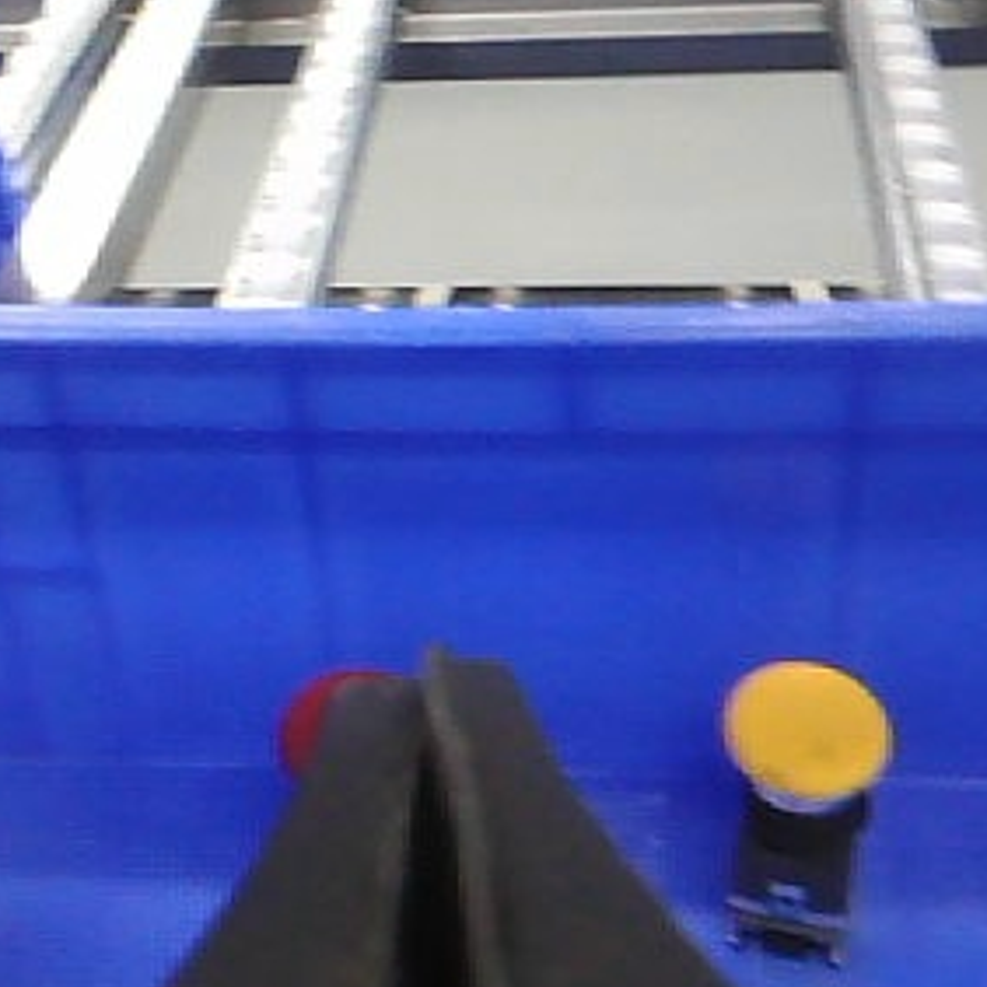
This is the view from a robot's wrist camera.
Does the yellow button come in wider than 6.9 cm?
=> No.
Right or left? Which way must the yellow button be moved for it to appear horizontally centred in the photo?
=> left
